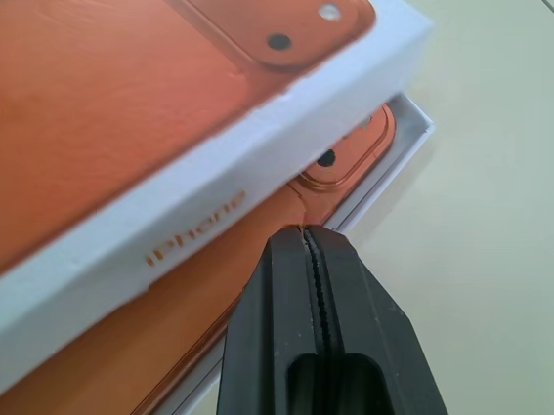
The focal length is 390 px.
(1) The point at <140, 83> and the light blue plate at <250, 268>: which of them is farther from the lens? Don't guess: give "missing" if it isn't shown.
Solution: missing
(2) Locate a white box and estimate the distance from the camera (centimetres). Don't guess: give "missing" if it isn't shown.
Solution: <393, 159>, 14.4 cm
